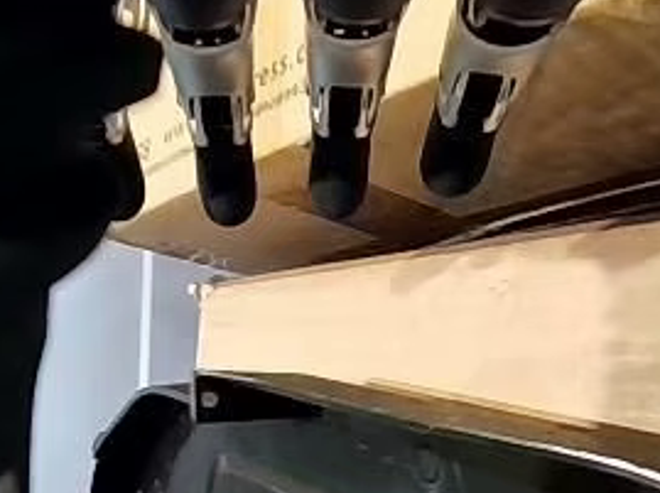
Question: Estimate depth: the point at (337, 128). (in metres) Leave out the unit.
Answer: 0.159

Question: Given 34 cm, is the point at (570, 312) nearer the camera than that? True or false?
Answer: true

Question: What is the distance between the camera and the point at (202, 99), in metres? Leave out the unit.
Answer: 0.144

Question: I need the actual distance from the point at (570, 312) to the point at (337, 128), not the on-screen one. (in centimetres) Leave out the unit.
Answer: 7.8

